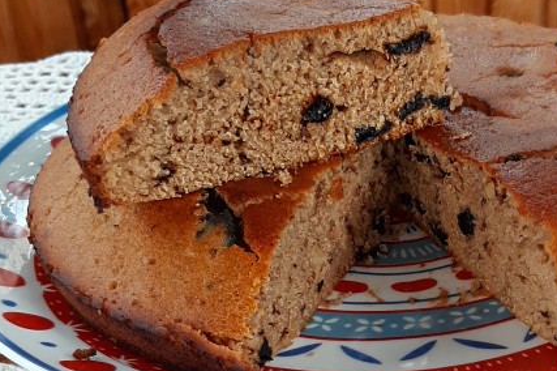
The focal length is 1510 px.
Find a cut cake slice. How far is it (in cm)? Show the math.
Pixel: (252, 86)
Edge pixels: (68, 127), (444, 45)
Size in pixels = √((444 − 68)² + (127 − 45)²) = 385 px
Physical size ≈ 11.4 cm
Depth = focal length × physical size / size in pixels = 1510 × 11.4 / 385 = 44.7 cm
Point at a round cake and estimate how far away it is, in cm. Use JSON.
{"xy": [466, 179], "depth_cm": 45.9}
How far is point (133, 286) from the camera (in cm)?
40.9
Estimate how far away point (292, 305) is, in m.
0.44
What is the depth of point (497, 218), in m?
0.45
